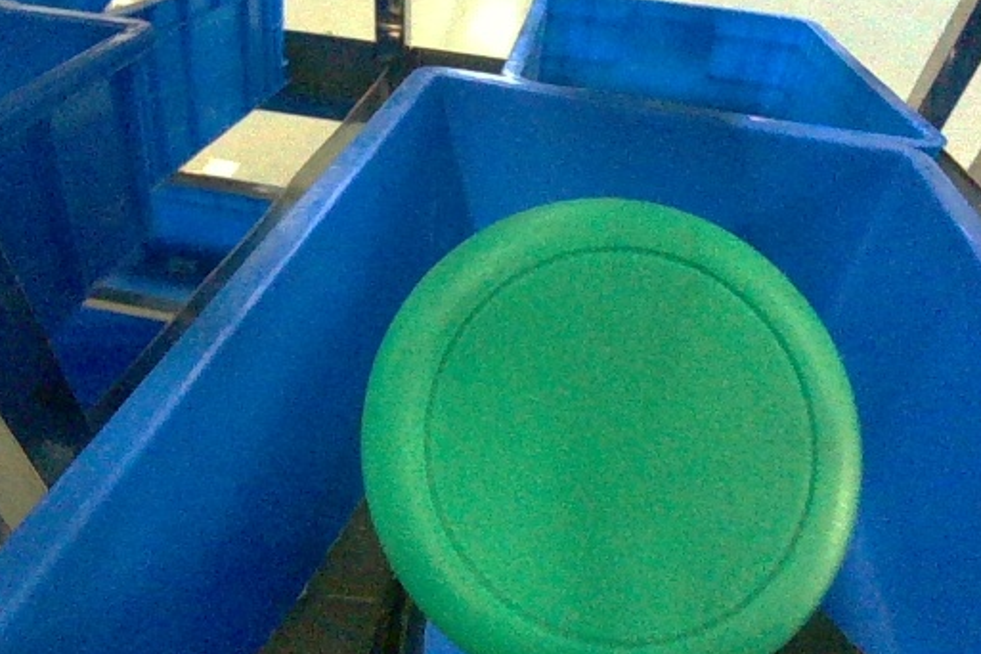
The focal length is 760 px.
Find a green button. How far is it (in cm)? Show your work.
Pixel: (610, 450)
Opposite edges: (362, 453), (861, 453)
Size in the image = 861 - 362 = 499 px
True size ~ 4.2 cm
Distance = focal length * true size / size in the image = 760 * 4.2 / 499 = 6.4 cm
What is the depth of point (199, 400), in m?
0.26
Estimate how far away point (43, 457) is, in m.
0.34
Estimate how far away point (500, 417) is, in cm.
6.5
